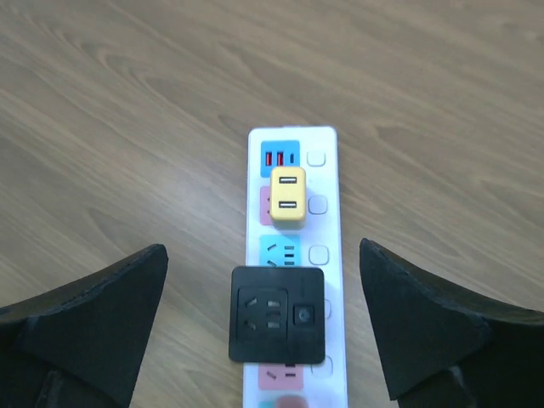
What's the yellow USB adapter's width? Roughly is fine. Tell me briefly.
I'd say 25 mm.
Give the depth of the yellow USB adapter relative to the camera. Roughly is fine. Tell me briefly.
Around 238 mm.
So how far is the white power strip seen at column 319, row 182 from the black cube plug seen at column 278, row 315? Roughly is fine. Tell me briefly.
About 123 mm, straight-line.
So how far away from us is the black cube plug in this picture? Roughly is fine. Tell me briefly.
Estimated at 206 mm.
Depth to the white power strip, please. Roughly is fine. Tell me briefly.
It's about 285 mm away.
